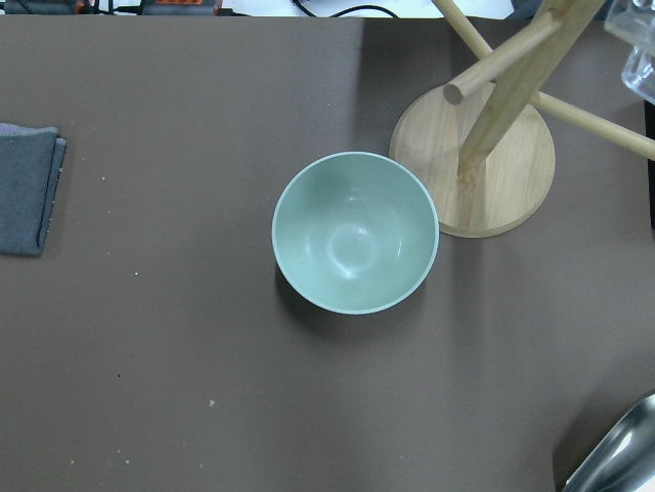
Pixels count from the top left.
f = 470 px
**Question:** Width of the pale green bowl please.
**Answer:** Around 5.3in across.

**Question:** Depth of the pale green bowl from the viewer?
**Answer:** Roughly 17.1in from the viewpoint.

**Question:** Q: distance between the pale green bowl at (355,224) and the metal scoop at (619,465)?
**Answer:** roughly 11.4in

